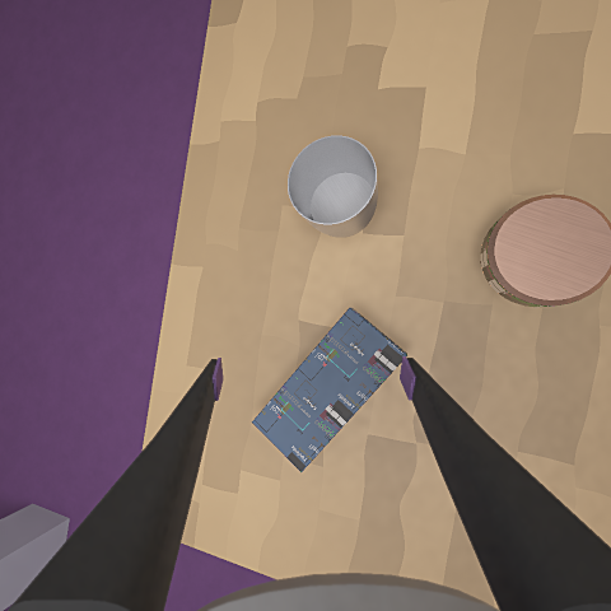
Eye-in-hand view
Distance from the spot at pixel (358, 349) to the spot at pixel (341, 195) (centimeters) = 14.6
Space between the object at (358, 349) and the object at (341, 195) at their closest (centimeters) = 6.4
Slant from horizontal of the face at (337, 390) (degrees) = 0
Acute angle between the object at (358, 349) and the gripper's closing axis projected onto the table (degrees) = 49
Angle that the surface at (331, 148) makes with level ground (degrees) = 89
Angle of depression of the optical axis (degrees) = 77
